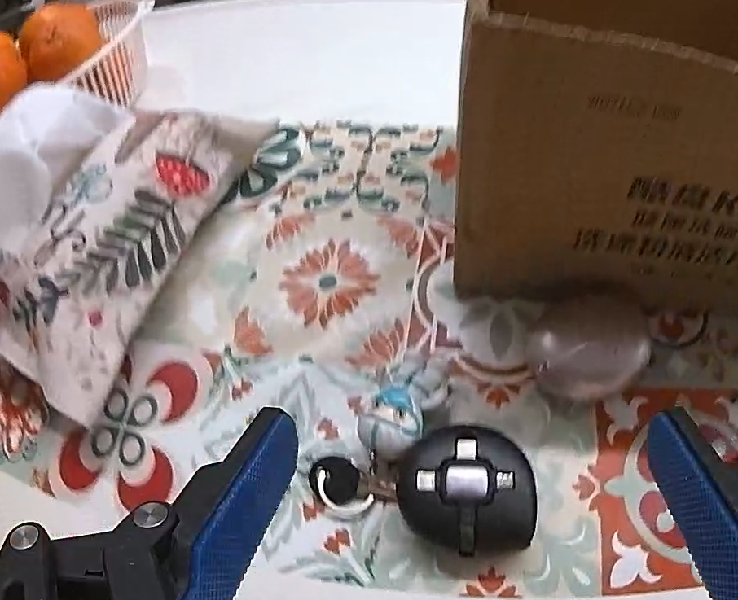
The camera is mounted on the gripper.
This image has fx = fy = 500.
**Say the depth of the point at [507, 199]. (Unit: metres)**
0.186 meters

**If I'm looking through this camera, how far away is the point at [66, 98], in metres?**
0.229 meters

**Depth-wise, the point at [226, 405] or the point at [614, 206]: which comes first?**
the point at [614, 206]

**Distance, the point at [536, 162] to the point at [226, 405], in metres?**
0.175 meters

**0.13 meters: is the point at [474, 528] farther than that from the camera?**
yes

